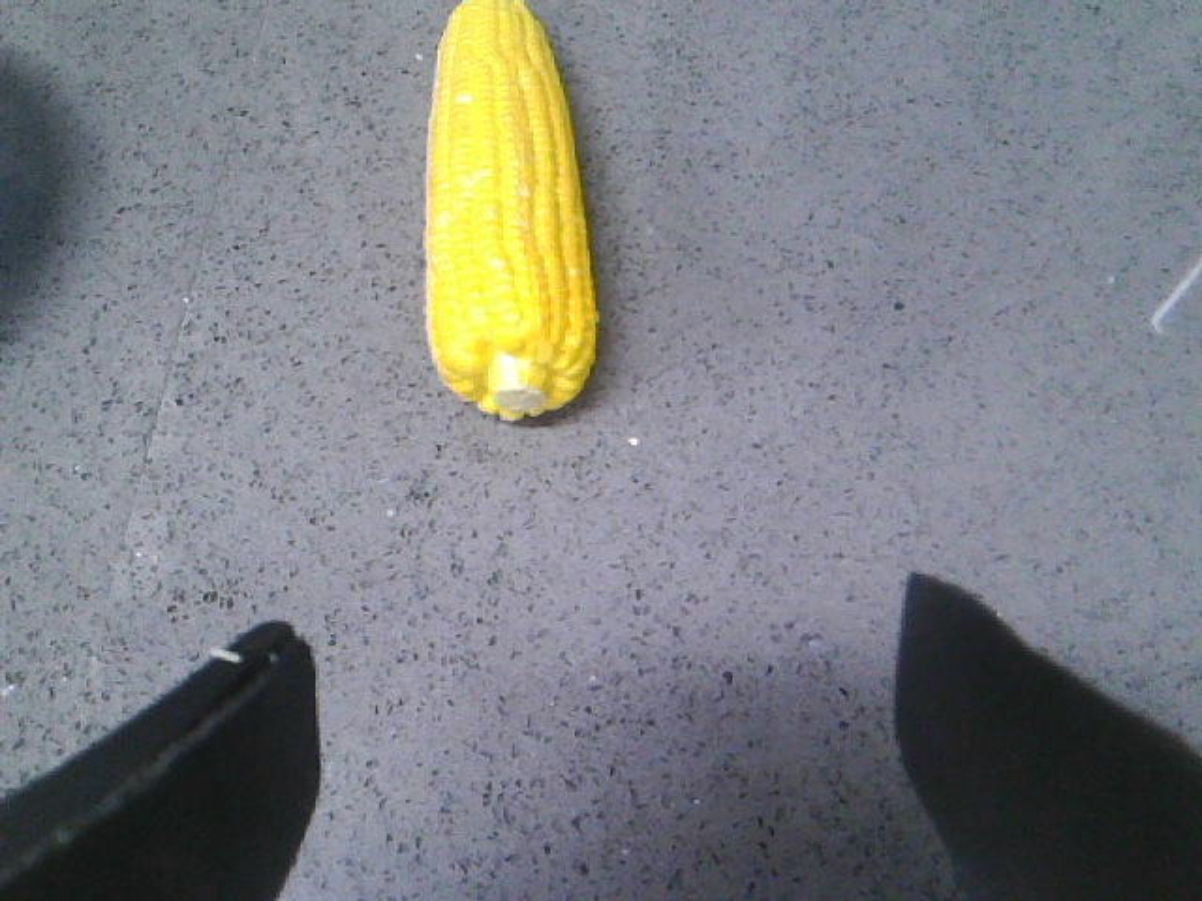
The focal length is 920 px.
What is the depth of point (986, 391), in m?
0.297
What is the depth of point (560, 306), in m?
0.260
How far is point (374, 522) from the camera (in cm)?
27.4
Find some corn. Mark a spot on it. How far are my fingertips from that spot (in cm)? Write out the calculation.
Where the fingertips would meet: at (618, 682), depth ≈ 11.7 cm
Corn: at (511, 305), depth ≈ 25.4 cm
Ahead = object depth − fingertip depth = 25.4 − 11.7 = 13.7 cm
Right of the fingertips ≈ -2.6 cm
Down from the fingertips ≈ -6.6 cm
Distance = √(ahead² + right² + down²) = √(13.7² + (-2.6)² + (-6.6)²) = 15.4 cm
